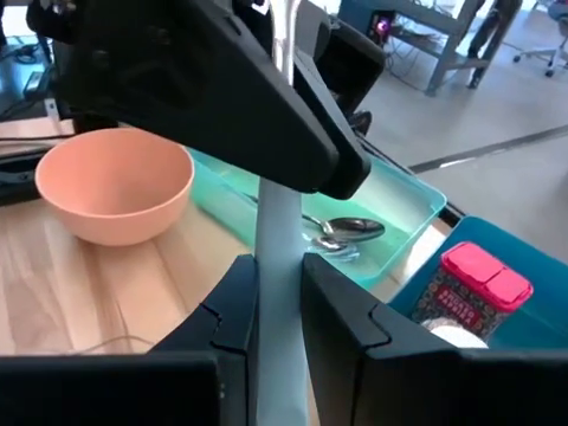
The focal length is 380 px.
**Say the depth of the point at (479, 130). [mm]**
2885 mm

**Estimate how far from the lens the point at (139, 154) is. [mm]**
418 mm

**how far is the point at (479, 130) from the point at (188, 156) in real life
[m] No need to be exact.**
2.95 m

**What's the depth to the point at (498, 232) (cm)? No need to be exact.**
41 cm

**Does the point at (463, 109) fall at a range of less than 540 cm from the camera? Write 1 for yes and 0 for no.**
1

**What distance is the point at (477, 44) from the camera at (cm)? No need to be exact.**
341 cm

